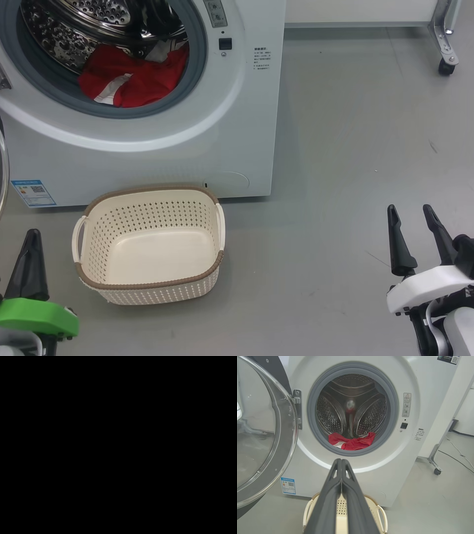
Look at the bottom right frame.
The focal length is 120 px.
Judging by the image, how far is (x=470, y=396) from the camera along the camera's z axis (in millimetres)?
2583

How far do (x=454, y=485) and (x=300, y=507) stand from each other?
1.172 metres

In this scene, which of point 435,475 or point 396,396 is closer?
point 396,396

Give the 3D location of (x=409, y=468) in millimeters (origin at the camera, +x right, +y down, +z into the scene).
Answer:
(227, 100, 530)

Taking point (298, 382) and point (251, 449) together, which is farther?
point (298, 382)

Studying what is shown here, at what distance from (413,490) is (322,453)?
28.00 inches

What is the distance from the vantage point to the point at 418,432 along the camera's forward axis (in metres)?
0.463

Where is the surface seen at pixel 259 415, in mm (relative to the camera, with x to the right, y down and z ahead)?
(-218, -68, 256)

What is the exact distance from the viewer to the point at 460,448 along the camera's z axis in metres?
1.991

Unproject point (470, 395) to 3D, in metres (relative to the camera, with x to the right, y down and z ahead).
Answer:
(2.311, -0.995, 2.580)

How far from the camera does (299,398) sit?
0.400 meters

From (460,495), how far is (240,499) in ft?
4.110

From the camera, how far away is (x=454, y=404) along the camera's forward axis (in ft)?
3.304

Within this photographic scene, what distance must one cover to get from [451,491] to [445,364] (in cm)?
94.1

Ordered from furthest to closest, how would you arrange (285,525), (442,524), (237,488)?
(442,524)
(285,525)
(237,488)

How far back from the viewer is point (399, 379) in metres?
0.400

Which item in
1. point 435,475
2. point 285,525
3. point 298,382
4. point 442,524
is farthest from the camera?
point 435,475

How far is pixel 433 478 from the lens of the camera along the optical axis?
1068mm

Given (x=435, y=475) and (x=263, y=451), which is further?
(x=435, y=475)

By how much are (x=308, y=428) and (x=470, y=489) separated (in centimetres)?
133.0

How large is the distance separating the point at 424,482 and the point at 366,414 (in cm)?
70.7

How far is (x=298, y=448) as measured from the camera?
1.514 feet

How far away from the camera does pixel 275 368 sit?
0.273m
